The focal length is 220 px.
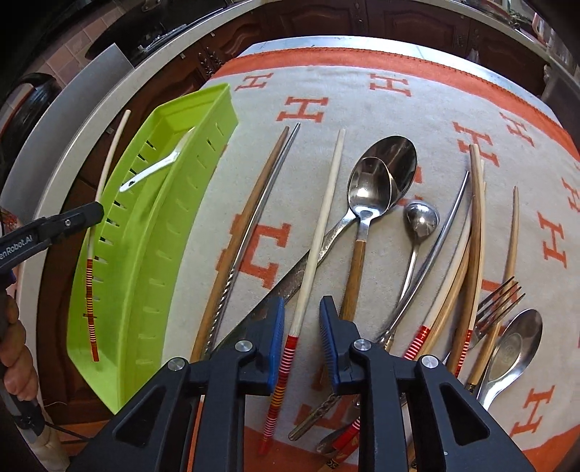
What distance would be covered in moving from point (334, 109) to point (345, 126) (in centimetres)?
2.9

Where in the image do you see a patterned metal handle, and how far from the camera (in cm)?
(301, 276), 13.7 cm

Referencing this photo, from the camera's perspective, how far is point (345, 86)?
19.5 centimetres

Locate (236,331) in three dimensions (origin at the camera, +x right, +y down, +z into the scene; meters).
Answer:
(-0.041, 0.053, 0.133)

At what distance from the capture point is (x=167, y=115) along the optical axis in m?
0.20

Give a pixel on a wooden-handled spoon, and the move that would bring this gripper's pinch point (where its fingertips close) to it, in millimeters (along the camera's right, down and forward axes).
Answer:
(366, 203), offset (41, -65, 7)

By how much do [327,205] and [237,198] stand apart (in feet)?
0.24

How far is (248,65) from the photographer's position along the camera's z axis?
0.856 feet

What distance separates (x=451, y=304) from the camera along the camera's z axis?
0.350 feet

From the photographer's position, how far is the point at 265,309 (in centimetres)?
13.4

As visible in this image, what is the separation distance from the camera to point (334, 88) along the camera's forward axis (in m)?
0.20

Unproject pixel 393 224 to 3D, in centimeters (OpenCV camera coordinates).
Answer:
(6.1, -1.6, 13.6)

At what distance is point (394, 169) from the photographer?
5.14 inches

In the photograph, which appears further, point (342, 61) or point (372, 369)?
point (342, 61)

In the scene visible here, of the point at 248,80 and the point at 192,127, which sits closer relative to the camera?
the point at 192,127

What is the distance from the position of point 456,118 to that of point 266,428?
309 millimetres

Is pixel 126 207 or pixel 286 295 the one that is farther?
pixel 126 207

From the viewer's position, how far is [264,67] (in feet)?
0.81

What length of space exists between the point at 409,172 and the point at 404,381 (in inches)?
4.80
